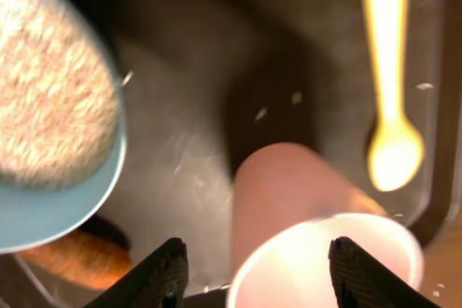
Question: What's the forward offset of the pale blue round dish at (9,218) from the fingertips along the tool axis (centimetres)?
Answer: Approx. 4.2 centimetres.

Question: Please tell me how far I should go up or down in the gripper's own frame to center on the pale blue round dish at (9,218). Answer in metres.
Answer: The gripper's vertical error to the pale blue round dish at (9,218), expressed in its own frame, is 0.022 metres down.

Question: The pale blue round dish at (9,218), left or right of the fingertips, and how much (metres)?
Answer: Roughly 0.117 metres left for the pale blue round dish at (9,218).

